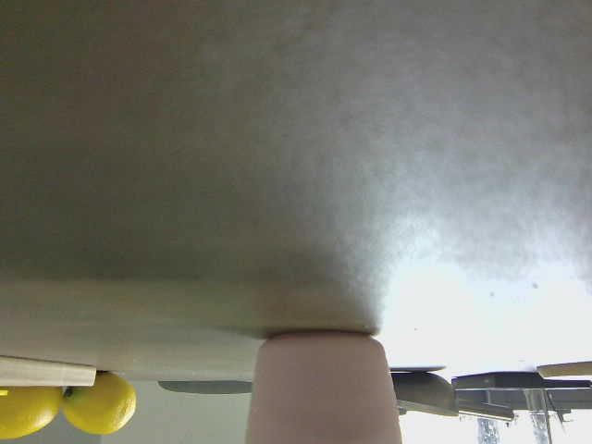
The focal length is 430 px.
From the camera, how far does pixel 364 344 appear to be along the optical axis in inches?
7.09

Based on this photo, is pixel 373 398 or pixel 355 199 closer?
pixel 355 199

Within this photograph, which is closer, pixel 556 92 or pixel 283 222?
pixel 556 92

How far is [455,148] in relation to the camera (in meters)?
0.04

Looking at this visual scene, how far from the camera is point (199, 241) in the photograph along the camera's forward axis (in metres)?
0.07

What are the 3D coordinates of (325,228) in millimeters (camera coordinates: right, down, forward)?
(4, 1, 67)

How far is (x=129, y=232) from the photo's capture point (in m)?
0.07

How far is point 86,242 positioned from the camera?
0.236 ft

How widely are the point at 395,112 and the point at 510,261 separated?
0.190ft

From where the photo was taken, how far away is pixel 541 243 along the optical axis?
0.243 feet

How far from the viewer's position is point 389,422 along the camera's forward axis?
0.17 m

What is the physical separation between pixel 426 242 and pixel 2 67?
62 millimetres

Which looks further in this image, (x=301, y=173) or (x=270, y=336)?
(x=270, y=336)

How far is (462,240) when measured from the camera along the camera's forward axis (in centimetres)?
7.3

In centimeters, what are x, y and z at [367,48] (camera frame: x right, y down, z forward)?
(0.6, -1.4, 3.5)

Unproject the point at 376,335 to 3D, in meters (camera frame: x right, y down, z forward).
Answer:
(0.036, 0.052, 0.193)

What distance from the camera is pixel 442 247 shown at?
0.08 m

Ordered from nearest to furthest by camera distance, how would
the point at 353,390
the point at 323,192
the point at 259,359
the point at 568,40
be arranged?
the point at 568,40 → the point at 323,192 → the point at 353,390 → the point at 259,359

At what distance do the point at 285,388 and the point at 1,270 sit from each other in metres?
0.11

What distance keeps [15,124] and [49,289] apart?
76mm

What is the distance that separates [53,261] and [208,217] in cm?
4.0

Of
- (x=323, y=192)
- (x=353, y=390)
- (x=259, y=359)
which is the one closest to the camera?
(x=323, y=192)

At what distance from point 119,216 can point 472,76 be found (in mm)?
49
